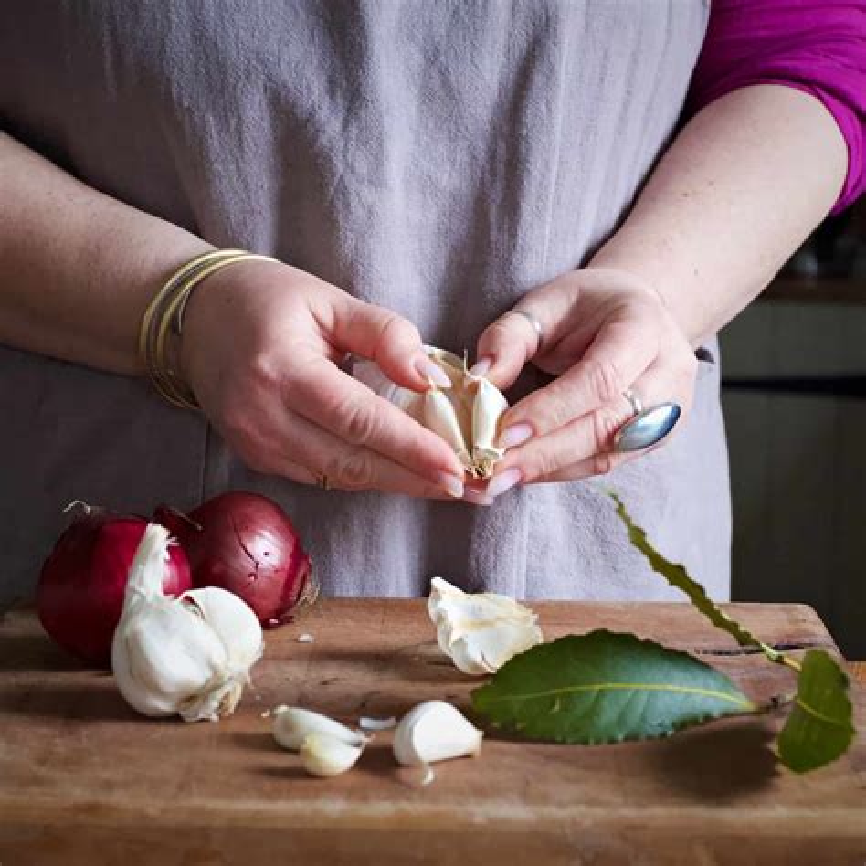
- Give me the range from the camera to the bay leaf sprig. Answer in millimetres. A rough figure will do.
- 837 mm
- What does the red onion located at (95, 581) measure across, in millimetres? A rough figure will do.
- 54 mm
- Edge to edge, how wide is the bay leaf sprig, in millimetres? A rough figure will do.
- 81 mm
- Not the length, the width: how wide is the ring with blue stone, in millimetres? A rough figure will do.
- 30 mm
